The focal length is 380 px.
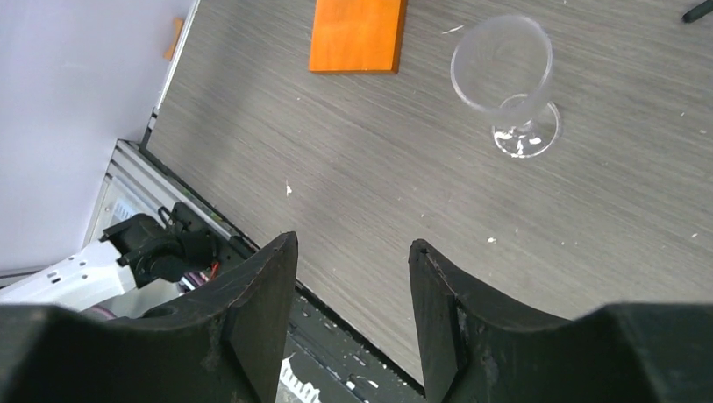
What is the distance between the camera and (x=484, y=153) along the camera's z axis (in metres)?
0.412

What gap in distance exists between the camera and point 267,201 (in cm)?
55.5

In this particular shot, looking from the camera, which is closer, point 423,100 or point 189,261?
point 423,100

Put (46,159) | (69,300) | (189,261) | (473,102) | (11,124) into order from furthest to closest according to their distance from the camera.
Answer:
(46,159) → (11,124) → (189,261) → (69,300) → (473,102)

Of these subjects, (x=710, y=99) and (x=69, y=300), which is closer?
(x=710, y=99)

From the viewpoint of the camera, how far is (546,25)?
38.3 centimetres

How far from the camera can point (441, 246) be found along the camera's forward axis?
0.435 m

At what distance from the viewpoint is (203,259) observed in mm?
559

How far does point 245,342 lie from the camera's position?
79 mm

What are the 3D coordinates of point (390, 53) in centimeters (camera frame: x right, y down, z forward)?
(4.0, -17.3, 44.1)

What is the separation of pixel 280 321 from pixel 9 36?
67.1 cm

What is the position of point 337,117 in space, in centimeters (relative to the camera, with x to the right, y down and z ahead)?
(-2.5, -11.0, 49.9)

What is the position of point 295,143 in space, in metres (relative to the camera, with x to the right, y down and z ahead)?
(-0.086, -0.081, 0.531)

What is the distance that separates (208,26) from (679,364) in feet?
2.313

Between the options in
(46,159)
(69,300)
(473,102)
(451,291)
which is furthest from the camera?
(46,159)

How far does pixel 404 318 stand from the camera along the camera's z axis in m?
0.456

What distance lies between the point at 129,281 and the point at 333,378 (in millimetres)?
286

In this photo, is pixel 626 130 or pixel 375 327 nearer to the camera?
pixel 626 130

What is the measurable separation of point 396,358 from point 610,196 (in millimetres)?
294

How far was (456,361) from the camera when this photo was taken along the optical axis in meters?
0.074

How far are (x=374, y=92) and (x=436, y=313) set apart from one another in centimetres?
41.5

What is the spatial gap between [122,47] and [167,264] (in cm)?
40.5

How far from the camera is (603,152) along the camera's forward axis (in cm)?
36.0
